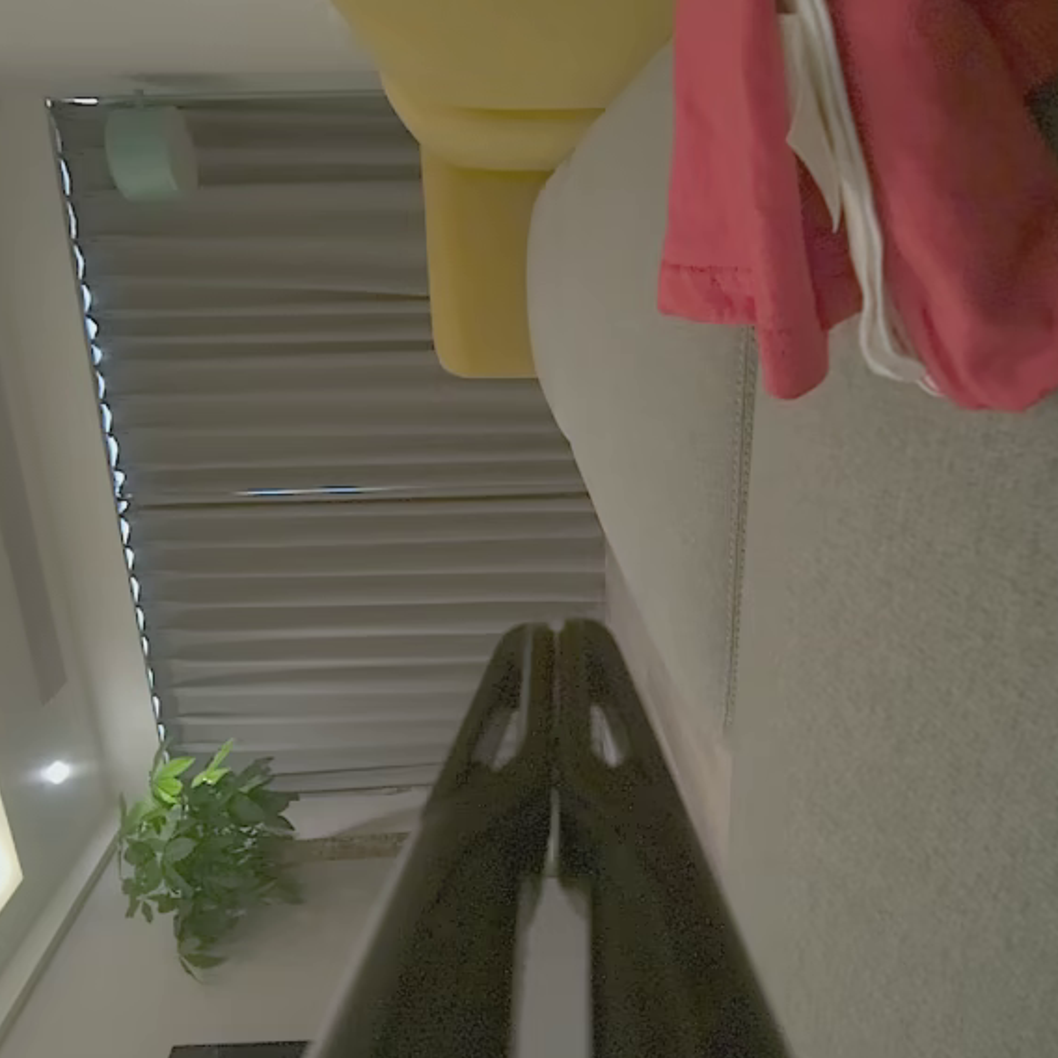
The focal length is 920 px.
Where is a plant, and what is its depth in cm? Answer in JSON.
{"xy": [202, 835], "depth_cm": 351.9}
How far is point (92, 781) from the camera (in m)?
4.06
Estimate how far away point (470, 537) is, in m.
4.05
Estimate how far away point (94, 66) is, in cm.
265.3
